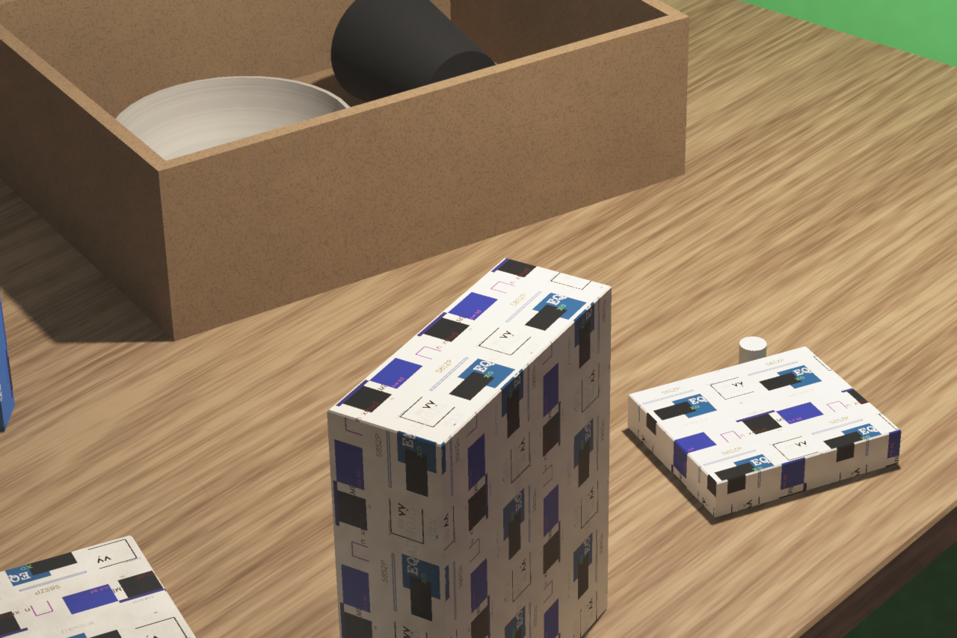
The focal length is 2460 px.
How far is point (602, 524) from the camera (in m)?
1.268
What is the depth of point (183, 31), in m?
1.796
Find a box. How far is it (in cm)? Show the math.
Location: (762, 430)
Opposite edges: (659, 459), (868, 402)
Span in the image = √((868 - 659)² + (459 - 402)²) = 217 px
Actual span ≈ 12.6 cm
Distance from the camera = focal length × actual span / span in the image = 2460 × 12.6 / 217 = 142.8 cm
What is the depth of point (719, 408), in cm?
142.4
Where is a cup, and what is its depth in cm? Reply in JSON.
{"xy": [399, 48], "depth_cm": 173.9}
